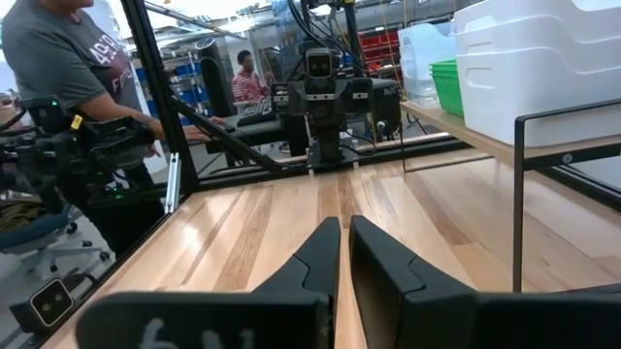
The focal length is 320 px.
In the tool frame, the up-or-down offset from the tool line to the white basket seen at <516, 82> is 3.9 centimetres up.
To bring the fingertips to the green basket seen at <442, 68>, the gripper must move 16.7 centimetres right, 4.5 centimetres up and 36.4 centimetres forward.
The left/right displacement of the white basket seen at <516, 82> relative to the tool tip is 15.2 centimetres right.
The gripper's remaining advance to be level with the white basket seen at <516, 82> is 16.6 centimetres.
